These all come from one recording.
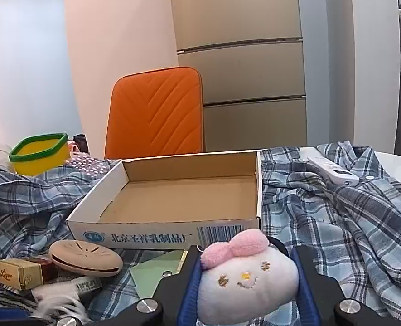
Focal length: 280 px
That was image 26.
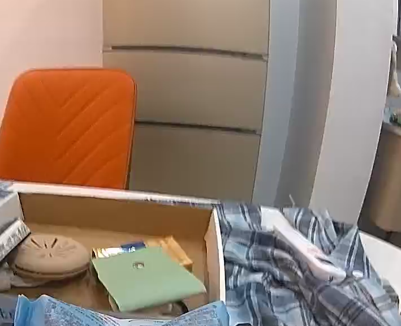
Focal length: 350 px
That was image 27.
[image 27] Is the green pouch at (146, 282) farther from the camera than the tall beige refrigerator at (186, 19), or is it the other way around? Looks like the tall beige refrigerator.
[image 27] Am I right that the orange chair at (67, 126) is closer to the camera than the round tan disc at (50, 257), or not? No
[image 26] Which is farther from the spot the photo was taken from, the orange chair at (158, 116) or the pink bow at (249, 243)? Farther: the orange chair
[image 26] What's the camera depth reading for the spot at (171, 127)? Approximately 77 centimetres.
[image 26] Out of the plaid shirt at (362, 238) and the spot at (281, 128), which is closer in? It looks like the plaid shirt at (362, 238) is nearer.
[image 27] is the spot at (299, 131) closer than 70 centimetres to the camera No
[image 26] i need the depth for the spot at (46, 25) 270 centimetres.
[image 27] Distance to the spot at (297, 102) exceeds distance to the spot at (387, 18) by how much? By about 46 centimetres.
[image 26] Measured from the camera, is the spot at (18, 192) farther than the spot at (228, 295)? Yes
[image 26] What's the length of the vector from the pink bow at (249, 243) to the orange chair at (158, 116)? Roughly 72 centimetres.
